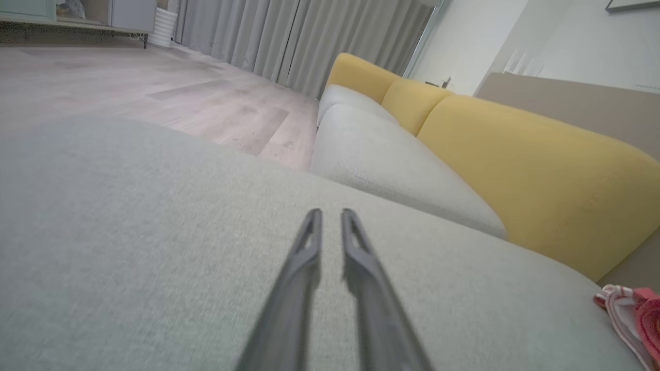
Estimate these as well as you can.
### Compute the depth difference, the spot at (x=146, y=88) minus the spot at (x=599, y=175). Measure in centimetres.
85.9 cm

### Compute the depth difference, the spot at (x=64, y=100) minus the spot at (x=600, y=270). Measure in centimetres.
31.5 cm

### Compute the depth difference, the spot at (x=555, y=98) minus the spot at (x=589, y=177). Measure in centimetres.
50.6 cm

### The spot at (x=540, y=134) is how far from the spot at (x=146, y=88)? Measure in centimetres.
195.0 cm

### How far does the camera sit from the spot at (x=540, y=134)? Measure in centimetres.
79.8 cm

### Calculate the distance from the spot at (x=555, y=98) to the spot at (x=589, y=177). Measure in centimetres.
75.1 cm

